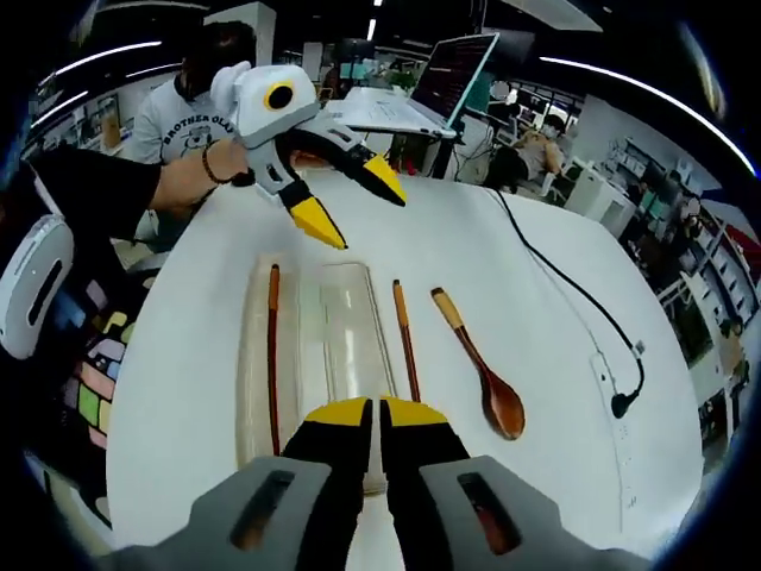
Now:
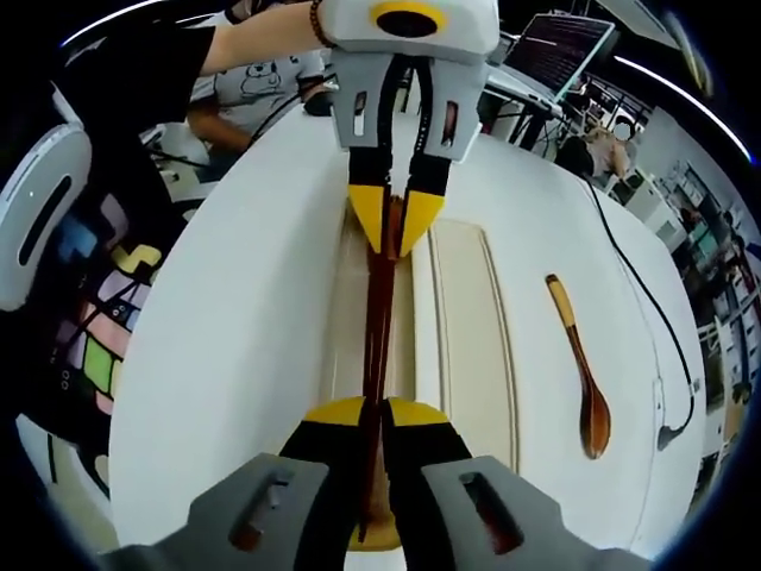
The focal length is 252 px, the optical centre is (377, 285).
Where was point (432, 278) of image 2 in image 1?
[323, 311]
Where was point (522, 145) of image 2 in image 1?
[434, 174]
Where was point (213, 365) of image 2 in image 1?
[178, 388]
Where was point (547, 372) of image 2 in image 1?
[434, 370]
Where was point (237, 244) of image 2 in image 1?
[187, 303]
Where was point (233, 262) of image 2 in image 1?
[186, 316]
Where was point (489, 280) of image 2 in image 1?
[372, 304]
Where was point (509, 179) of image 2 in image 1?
[407, 211]
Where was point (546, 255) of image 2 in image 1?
[435, 272]
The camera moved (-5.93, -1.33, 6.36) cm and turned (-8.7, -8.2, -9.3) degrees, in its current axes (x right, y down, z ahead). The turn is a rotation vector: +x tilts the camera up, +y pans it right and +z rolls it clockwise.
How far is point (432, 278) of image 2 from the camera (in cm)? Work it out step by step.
Same point in image 1: (323, 311)
Lens distortion: small
Without the rotation = (323, 311) rotated by (8.7, 8.2, 9.3) degrees = (359, 267)
Disparity in x = 359 − 432 = -73 px
Pixels from centre = 359 − 377 = -18 px
Depth = (focal length × move right − pixels from centre × move ahead) ÷ disparity = (252 × (-5.93) − (-18) × 6.36) ÷ (-73) = (-1494.36 − (-114.48)) ÷ (-73) = -1379.88 ÷ (-73) = 18.9 cm
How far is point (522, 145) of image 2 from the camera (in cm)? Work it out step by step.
Same point in image 1: (434, 174)
Lens distortion: too large to triangulate
Depth ≈ 48.2 cm
